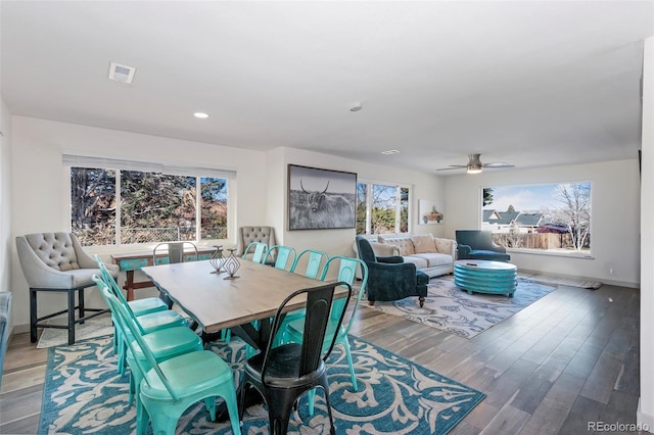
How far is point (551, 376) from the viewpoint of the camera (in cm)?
250

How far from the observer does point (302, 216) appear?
5.21 metres

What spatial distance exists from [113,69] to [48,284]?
92.2 inches

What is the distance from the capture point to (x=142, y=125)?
12.3ft

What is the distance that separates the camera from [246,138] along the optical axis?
14.5 ft

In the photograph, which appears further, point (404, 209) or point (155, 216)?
point (404, 209)

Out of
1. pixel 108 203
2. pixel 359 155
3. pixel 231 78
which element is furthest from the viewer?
pixel 359 155

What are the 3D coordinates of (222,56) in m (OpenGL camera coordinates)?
(-0.73, 1.13, -2.11)

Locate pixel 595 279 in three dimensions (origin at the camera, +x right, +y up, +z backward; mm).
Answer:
(5492, -1266, -6152)

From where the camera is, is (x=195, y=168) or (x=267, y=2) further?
(x=195, y=168)

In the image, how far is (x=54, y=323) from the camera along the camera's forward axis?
3545 mm

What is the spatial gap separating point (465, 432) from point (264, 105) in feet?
10.3

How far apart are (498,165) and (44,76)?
6217 mm

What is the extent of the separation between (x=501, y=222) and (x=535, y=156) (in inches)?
98.4

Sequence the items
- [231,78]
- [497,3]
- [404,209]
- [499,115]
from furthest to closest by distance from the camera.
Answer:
1. [404,209]
2. [499,115]
3. [231,78]
4. [497,3]

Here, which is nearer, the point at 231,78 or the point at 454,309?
the point at 231,78

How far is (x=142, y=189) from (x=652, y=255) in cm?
537

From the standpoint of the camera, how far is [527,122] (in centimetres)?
354

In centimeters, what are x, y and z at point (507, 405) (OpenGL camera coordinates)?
(127, -132, -211)

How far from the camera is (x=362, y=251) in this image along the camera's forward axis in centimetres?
457

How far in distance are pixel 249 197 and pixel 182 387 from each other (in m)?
4.01

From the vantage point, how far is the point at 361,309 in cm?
421

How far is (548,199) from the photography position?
6.91m
